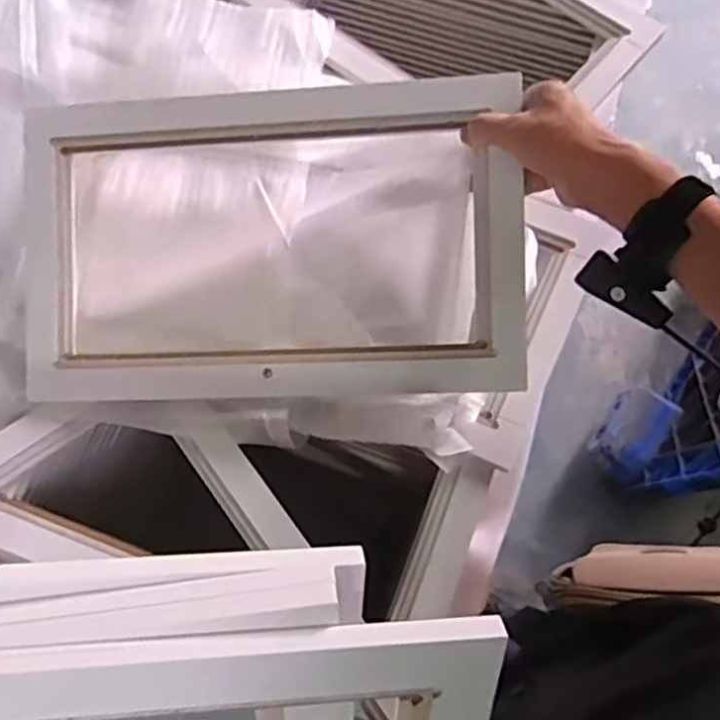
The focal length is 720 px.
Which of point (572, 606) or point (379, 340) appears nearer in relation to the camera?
point (572, 606)

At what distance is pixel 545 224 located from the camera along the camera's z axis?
70.4 cm

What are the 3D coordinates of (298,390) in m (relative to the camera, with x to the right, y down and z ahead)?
(-0.052, 0.027, 0.606)

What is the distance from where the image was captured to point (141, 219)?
0.686 metres

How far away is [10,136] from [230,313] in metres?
0.295

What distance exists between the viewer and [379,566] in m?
0.943

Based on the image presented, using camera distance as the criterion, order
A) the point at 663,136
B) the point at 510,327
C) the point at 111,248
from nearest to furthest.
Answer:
the point at 510,327 → the point at 111,248 → the point at 663,136

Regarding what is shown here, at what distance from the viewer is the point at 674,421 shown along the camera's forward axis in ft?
4.803

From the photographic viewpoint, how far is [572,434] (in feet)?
5.344

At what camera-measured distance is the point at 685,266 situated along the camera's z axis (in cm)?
48.5

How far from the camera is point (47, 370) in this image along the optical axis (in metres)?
0.632

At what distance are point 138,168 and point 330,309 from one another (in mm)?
244

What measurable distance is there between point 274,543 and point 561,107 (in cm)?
39.8

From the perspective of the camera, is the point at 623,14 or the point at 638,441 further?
the point at 638,441

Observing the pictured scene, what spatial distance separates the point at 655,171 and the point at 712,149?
5.700 ft

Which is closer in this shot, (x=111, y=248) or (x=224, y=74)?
(x=111, y=248)

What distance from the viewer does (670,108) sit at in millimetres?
2038

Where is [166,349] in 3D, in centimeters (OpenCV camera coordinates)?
(-16.9, -0.8, 63.6)

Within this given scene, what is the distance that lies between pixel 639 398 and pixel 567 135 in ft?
3.561

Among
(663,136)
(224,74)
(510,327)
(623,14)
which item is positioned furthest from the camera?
(663,136)

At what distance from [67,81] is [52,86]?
0.015 m

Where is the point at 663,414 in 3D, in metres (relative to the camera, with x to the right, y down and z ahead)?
(0.627, 0.115, 1.490)

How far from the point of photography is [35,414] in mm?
649
